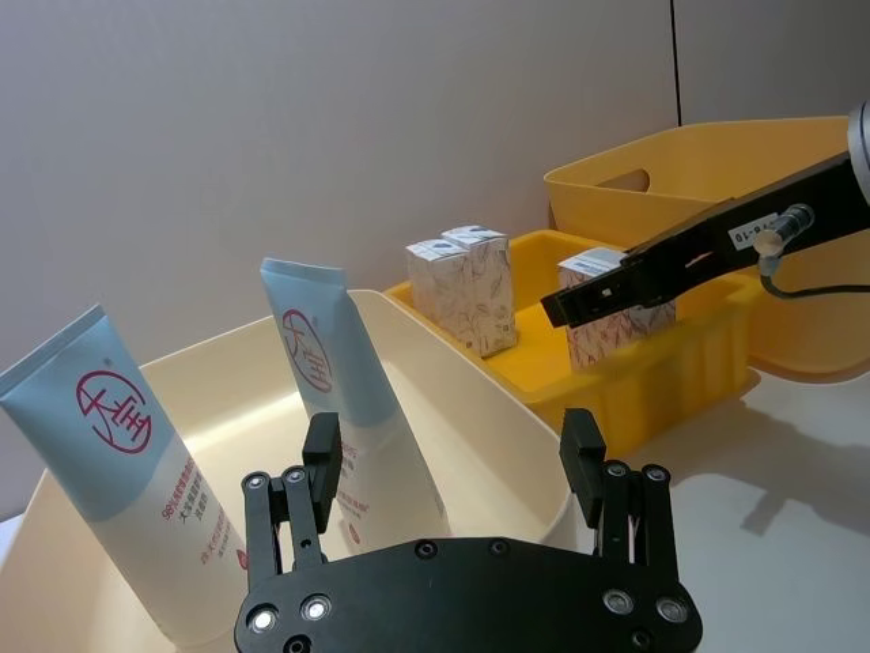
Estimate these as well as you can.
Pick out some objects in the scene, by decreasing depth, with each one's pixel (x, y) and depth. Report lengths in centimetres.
1. cream plastic bin: [233, 397]; 46.7 cm
2. small patterned box: [491, 317]; 44.6 cm
3. small patterned box: [439, 271]; 41.2 cm
4. yellow plastic basket: [624, 196]; 40.6 cm
5. small patterned box: [589, 343]; 34.2 cm
6. yellow plastic basket: [653, 384]; 30.4 cm
7. blue and white tube: [388, 495]; 22.9 cm
8. blue and white tube: [80, 399]; 20.4 cm

